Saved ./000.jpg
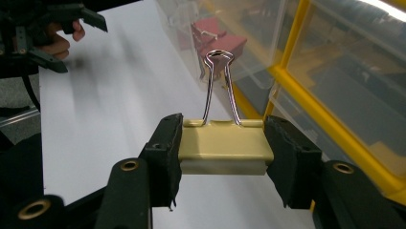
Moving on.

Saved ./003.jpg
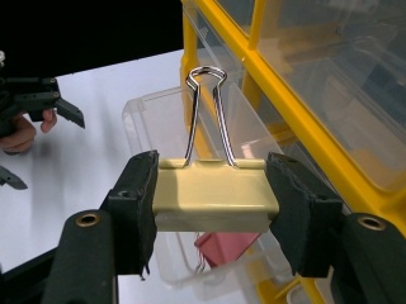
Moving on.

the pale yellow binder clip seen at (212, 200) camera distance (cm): 7.8
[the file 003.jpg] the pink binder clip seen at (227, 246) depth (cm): 17.9
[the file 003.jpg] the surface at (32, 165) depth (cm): 38.4
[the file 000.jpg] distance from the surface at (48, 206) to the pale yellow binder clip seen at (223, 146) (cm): 5.5
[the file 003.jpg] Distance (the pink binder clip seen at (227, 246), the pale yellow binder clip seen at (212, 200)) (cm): 11.3
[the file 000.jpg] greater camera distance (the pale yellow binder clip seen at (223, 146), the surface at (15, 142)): surface at (15, 142)
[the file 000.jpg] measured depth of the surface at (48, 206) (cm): 5.2
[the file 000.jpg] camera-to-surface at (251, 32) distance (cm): 15.3
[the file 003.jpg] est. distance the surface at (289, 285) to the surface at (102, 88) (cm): 42.9
